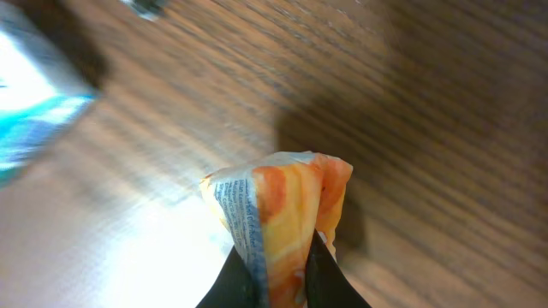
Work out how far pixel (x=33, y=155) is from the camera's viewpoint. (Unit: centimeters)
12.9 centimeters
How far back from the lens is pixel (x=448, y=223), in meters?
0.129 meters
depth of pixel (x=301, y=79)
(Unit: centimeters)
12.4 centimeters
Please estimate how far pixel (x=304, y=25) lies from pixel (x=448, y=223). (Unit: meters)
0.112 meters
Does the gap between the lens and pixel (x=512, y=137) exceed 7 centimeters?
yes
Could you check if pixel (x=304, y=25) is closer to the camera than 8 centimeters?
no
